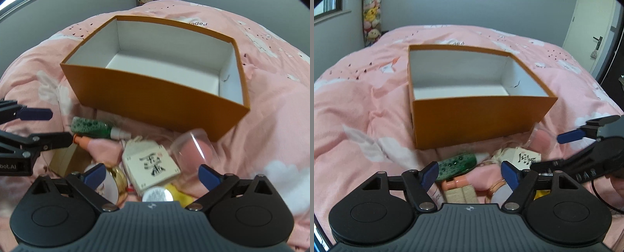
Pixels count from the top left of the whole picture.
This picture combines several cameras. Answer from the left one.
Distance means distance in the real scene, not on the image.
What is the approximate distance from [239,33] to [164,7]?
532mm

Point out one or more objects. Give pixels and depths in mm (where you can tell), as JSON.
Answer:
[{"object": "green patterned bottle", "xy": [90, 127], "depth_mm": 245}, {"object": "round gold-rimmed mirror", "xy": [115, 186]}, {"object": "orange-capped tube", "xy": [82, 141], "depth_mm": 240}, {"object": "round white lid", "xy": [158, 195], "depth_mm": 169}, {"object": "clear cup", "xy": [194, 151]}]

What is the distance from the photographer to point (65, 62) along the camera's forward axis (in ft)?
0.65

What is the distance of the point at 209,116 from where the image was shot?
0.20 metres

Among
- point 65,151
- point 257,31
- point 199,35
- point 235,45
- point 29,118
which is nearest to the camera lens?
point 29,118

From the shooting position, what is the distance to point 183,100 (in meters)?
0.18

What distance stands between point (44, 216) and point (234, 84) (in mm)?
290

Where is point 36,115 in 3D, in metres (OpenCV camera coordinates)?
(-0.164, -0.015, 0.152)

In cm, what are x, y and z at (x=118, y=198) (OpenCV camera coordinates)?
(-5.1, 10.1, 18.3)

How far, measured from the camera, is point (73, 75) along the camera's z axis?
0.20 m

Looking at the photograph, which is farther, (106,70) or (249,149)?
(249,149)

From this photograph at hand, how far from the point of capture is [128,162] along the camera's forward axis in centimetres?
20.8

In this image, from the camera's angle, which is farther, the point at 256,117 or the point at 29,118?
the point at 256,117

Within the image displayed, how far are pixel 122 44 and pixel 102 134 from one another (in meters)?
0.27

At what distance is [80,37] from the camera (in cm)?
43.6

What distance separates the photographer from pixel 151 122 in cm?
26.0

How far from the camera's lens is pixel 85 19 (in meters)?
1.10

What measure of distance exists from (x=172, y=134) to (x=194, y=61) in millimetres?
220
